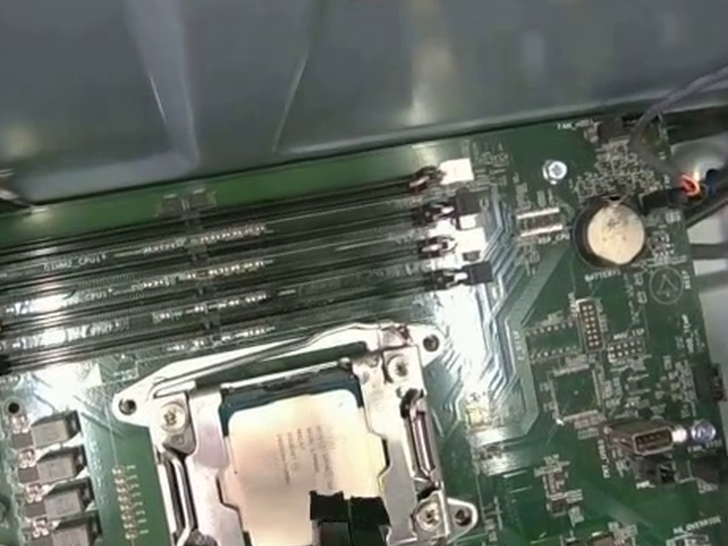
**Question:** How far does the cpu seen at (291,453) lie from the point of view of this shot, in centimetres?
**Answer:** 18.4

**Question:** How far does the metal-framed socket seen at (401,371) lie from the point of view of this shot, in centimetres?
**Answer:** 19.5

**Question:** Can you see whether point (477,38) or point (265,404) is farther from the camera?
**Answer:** point (265,404)

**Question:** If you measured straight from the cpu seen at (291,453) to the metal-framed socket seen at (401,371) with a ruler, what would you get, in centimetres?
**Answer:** 4.2

